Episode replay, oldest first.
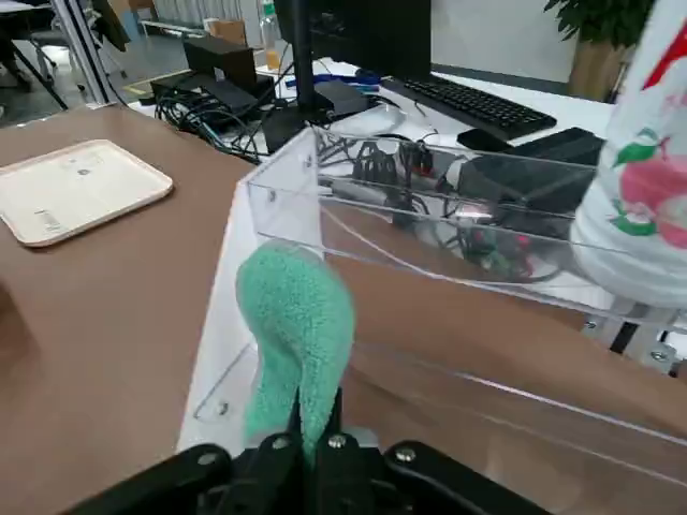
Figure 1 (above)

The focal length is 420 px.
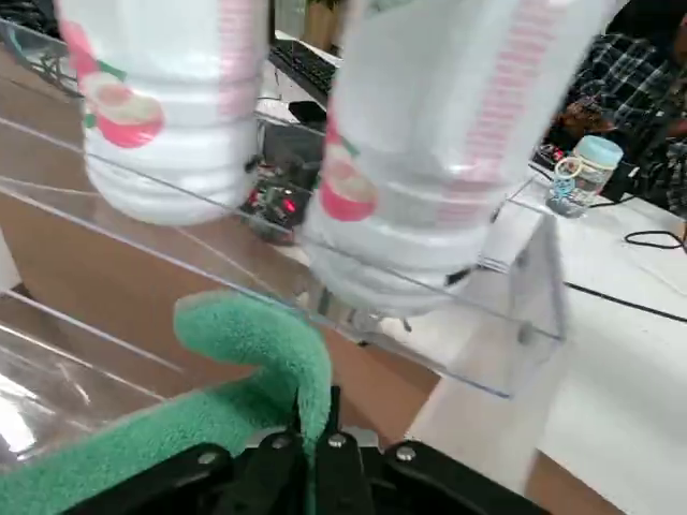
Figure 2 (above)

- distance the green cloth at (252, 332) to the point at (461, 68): 0.105 m
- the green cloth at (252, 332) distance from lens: 0.146 m
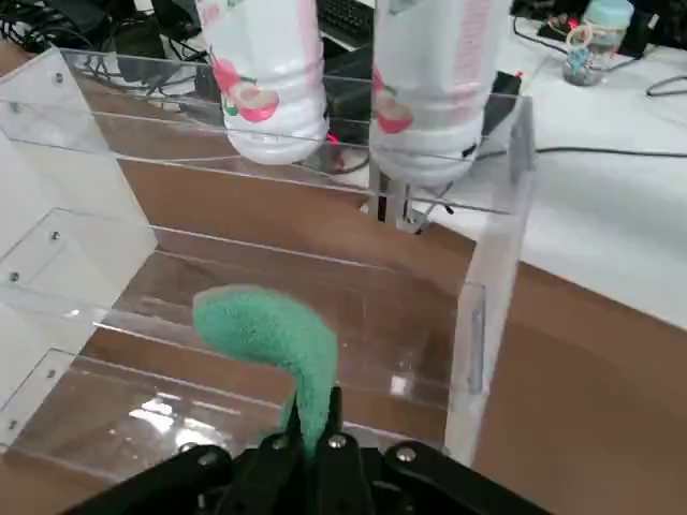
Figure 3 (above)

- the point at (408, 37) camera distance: 0.186 m
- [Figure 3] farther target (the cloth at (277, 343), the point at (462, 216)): the point at (462, 216)
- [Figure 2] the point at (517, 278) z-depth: 0.167 m
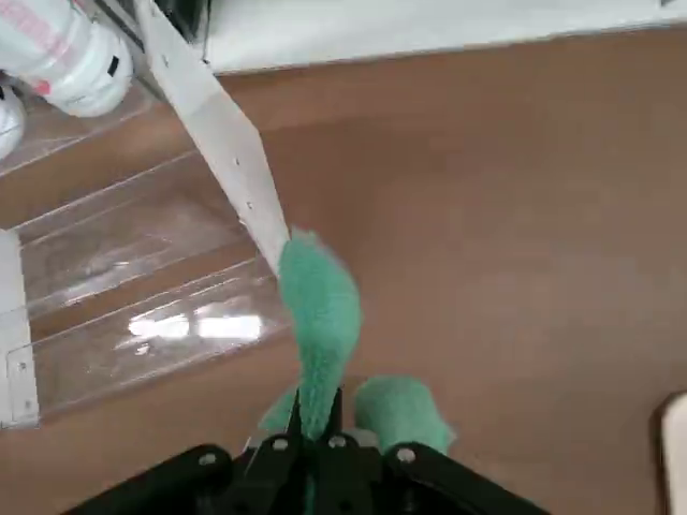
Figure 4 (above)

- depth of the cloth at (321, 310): 0.143 m
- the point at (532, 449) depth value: 0.365 m
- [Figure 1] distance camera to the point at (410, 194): 0.252 m
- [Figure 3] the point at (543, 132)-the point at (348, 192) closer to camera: the point at (348, 192)
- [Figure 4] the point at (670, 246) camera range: 0.376 m
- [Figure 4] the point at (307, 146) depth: 0.471 m
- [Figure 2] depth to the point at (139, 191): 0.147 m
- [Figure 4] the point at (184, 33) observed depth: 0.516 m
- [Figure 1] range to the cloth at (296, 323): 0.144 m
